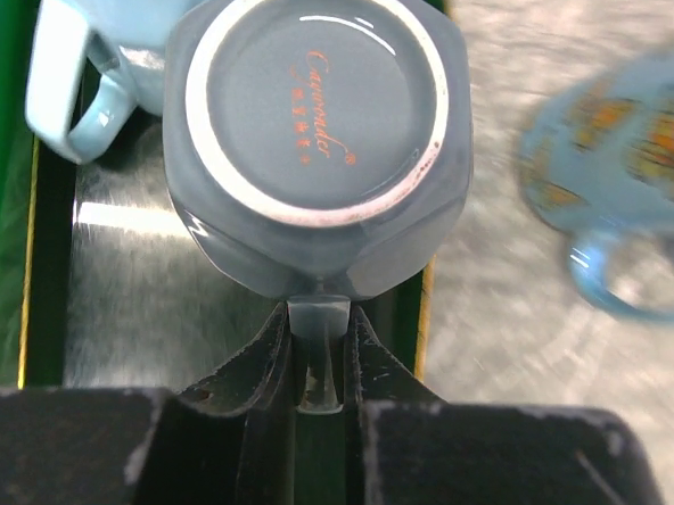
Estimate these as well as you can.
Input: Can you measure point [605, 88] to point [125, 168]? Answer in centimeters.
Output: ~22.3 centimeters
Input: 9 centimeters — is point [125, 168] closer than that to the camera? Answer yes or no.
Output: no
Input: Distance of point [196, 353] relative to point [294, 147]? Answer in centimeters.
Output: ~16.3 centimeters
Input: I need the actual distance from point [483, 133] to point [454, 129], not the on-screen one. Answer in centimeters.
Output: ~17.7 centimeters
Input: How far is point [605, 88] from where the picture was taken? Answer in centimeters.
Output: ~19.4 centimeters
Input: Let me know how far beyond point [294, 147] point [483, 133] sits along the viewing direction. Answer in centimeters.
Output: ~16.4 centimeters
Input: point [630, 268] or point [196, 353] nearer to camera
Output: point [196, 353]
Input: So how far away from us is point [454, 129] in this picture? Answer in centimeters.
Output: ~9.2 centimeters
